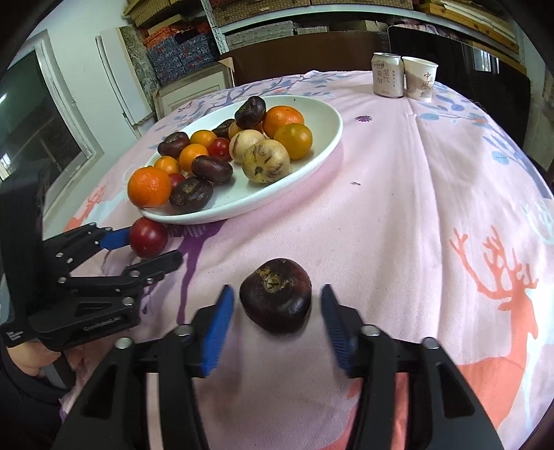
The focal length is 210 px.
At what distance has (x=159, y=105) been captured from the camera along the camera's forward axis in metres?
1.128

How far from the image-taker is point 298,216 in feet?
0.554

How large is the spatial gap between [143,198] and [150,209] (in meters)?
0.021

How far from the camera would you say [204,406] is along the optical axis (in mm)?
93

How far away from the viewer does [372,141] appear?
214 millimetres

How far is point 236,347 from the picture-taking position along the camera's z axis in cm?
11.7

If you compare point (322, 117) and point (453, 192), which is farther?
point (322, 117)

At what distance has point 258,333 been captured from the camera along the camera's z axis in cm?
12.1

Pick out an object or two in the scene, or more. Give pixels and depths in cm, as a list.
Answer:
- paper cup (420, 78): 24.0 cm
- red fruit (149, 237): 16.3 cm
- dark purple fruit (276, 299): 10.5 cm
- white plate (331, 119): 20.5 cm
- drink can (387, 74): 26.8 cm

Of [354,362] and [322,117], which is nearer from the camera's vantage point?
[354,362]

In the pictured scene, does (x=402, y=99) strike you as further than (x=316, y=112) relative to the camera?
Yes

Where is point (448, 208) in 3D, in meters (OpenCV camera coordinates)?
(0.141, -0.023, 0.135)

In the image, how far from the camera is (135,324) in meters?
0.104

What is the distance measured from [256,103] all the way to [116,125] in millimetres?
1411

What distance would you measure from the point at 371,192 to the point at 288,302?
12.1 centimetres

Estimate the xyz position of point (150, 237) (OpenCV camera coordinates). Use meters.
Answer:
(-0.113, 0.001, 0.164)

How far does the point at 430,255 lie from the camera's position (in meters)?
0.119

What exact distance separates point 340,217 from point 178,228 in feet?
0.489
